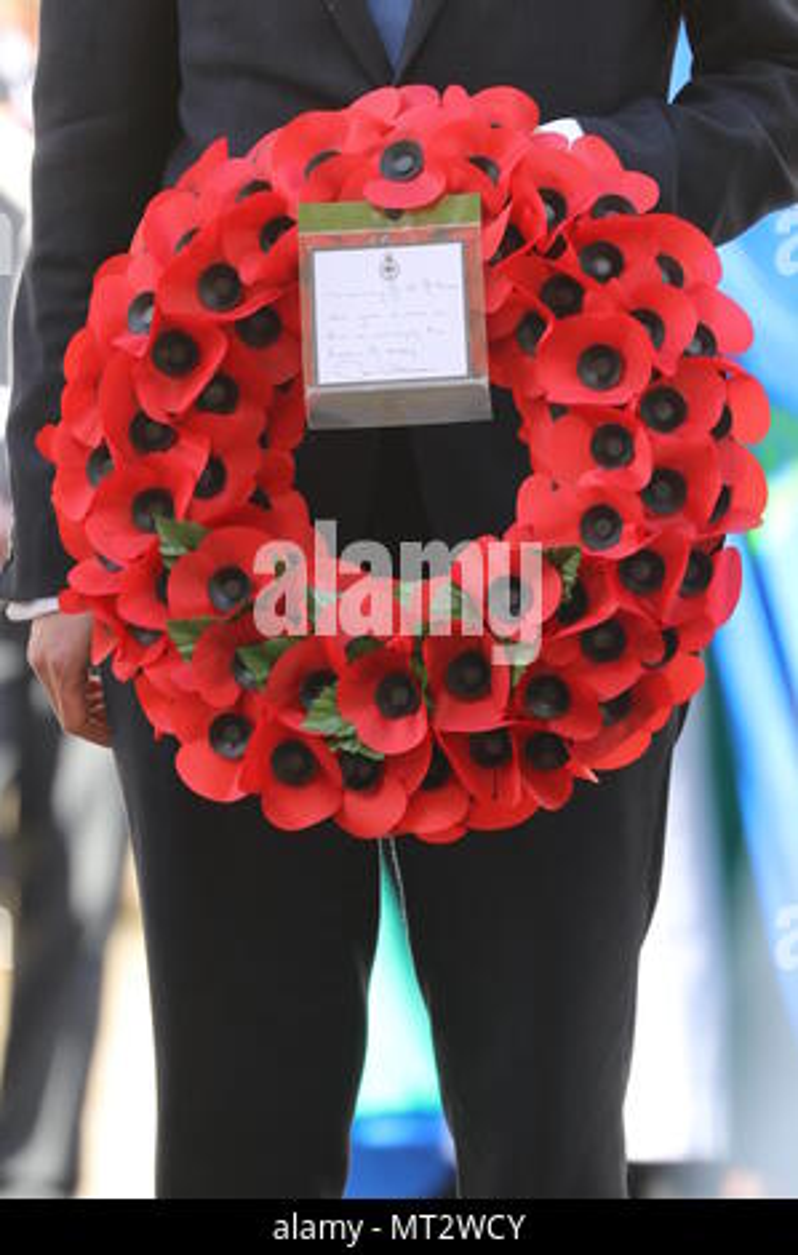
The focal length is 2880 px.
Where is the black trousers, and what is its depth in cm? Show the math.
Pixel: (313, 970)
Edges: (153, 970), (633, 986)
Apparent span = √((633 − 153)² + (986 − 970)²) = 480 px
True span ≈ 31.5 cm
Distance = focal length × true span ÷ apparent span = 2880 × 31.5 ÷ 480 = 189.0 cm
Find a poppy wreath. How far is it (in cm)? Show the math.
Pixel: (244, 417)
Edges: (206, 797), (612, 150)
Apparent span = √((612 − 206)² + (797 − 150)²) = 764 px
True span ≈ 46.6 cm
Distance = focal length × true span ÷ apparent span = 2880 × 46.6 ÷ 764 = 175.7 cm
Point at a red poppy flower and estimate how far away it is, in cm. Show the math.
Pixel: (593, 447)
Edges: (524, 433), (649, 460)
Apparent span = √((649 − 524)² + (460 − 433)²) = 128 px
True span ≈ 7.8 cm
Distance = focal length × true span ÷ apparent span = 2880 × 7.8 ÷ 128 = 175.5 cm
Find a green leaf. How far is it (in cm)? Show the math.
Pixel: (334, 724)
Edges: (313, 703), (374, 759)
Apparent span = √((374 − 313)² + (759 − 703)²) = 83 px
True span ≈ 5.0 cm
Distance = focal length × true span ÷ apparent span = 2880 × 5.0 ÷ 83 = 173.5 cm
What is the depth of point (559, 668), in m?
1.74
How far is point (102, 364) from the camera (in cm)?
180.6
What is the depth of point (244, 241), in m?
1.78
